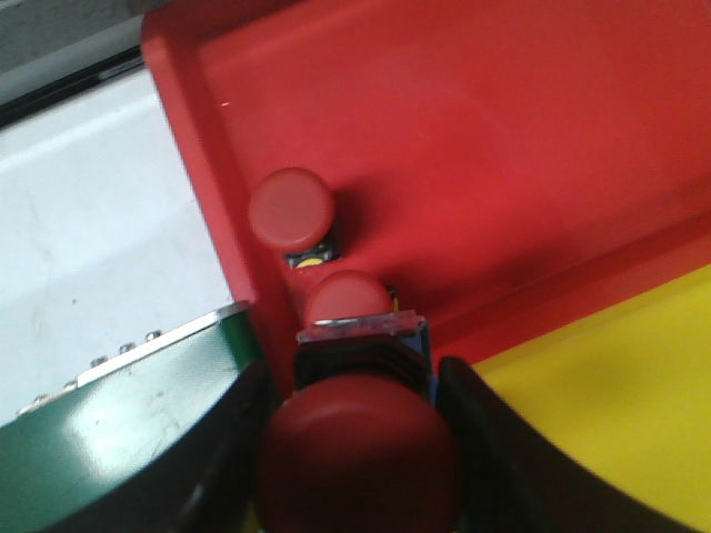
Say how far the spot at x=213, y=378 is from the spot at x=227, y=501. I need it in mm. 178 millimetres
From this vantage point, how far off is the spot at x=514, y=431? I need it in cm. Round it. 8 centimetres
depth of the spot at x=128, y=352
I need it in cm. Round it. 25 centimetres
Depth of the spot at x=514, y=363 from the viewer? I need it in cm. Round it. 31 centimetres
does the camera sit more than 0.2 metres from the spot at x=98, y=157 yes
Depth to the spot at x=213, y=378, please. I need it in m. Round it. 0.25 metres
